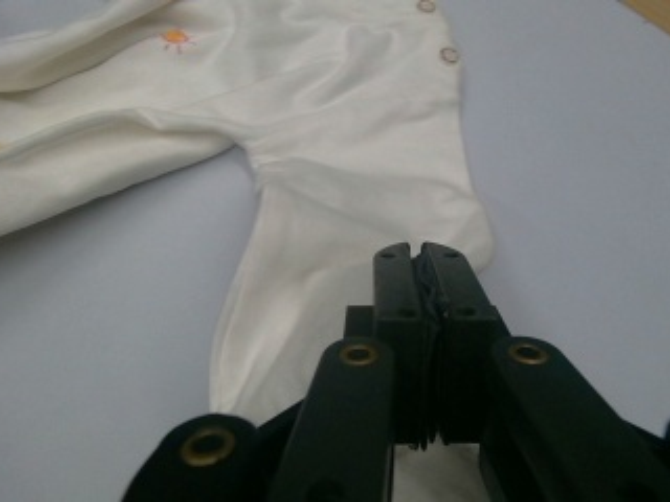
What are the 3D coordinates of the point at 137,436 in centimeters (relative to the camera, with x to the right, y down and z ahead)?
(-7.8, 7.4, 18.7)

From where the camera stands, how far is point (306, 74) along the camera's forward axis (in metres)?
0.272

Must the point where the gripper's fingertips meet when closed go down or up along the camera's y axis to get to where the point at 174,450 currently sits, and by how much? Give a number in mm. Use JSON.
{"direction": "down", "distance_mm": 17}

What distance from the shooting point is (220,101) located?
0.867 ft

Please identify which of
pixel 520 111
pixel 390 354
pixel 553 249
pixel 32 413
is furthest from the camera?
pixel 520 111

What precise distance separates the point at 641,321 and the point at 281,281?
0.175m

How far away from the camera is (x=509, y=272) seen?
22.2cm

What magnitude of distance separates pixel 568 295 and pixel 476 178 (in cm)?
8.0

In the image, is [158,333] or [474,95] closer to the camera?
[158,333]

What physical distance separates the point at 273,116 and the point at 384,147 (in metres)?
0.064

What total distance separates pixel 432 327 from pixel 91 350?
0.174m

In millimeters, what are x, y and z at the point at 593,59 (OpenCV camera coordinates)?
(179, -133, 298)

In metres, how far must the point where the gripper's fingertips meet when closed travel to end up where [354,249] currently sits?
0.082

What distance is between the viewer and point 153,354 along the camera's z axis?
202 mm

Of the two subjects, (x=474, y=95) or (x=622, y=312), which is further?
(x=474, y=95)

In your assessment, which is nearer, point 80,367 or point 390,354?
point 390,354

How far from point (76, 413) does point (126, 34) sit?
213 millimetres

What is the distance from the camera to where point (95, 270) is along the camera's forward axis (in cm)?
22.0

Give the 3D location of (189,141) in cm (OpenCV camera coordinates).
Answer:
(-7.6, -5.8, 24.9)

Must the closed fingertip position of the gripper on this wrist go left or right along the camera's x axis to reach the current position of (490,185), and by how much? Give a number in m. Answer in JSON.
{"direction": "right", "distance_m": 0.068}

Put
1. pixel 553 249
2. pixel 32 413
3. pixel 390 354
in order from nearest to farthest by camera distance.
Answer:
1. pixel 390 354
2. pixel 32 413
3. pixel 553 249

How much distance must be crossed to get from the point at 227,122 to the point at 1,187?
4.10 inches

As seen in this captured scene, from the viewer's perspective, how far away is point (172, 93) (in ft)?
0.886

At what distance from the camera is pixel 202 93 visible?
27.0 cm

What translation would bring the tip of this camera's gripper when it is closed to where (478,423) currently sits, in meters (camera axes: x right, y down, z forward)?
(0.006, 0.024, -0.034)

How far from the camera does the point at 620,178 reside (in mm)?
251

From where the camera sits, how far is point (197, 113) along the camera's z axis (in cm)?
25.7
